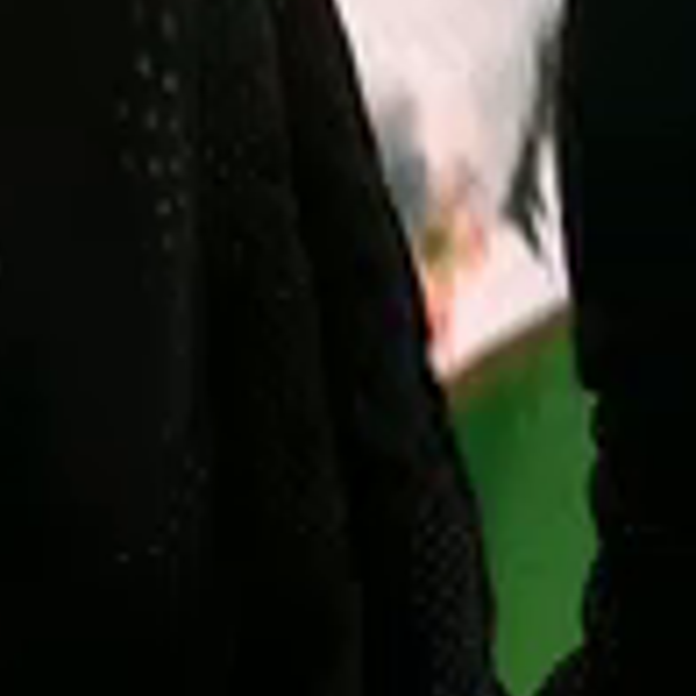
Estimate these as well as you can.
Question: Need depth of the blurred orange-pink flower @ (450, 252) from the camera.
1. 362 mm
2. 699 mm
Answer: 1.

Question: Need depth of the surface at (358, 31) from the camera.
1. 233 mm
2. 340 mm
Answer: 1.

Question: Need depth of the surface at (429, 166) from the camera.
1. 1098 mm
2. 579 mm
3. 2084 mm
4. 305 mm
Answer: 4.

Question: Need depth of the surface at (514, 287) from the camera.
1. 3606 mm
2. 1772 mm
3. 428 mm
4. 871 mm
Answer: 3.

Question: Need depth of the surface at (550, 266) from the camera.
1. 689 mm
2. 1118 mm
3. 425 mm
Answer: 3.

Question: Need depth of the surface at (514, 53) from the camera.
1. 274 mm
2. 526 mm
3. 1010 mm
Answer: 1.

